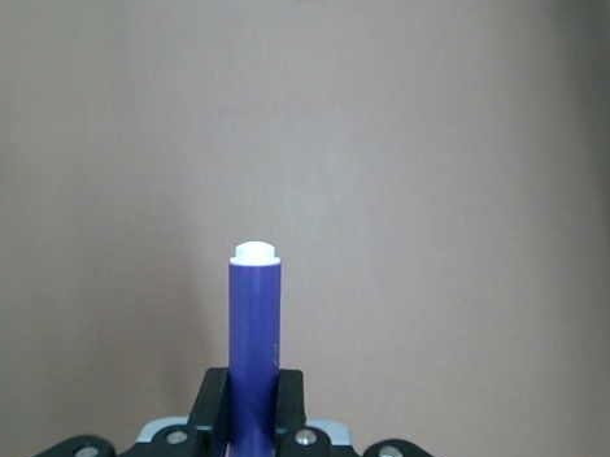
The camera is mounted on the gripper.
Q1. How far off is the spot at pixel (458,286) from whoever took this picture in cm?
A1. 41.2

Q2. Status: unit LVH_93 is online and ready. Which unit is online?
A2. LVH_93

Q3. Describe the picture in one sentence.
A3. A black gripper holds an upright blue-purple cylinder with a white end, like a pen or marker, in front of a plain greyish-beige surface.

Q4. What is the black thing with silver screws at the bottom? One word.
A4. Gripper

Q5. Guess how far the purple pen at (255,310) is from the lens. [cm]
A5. 15.0

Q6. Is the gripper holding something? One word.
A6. Yes

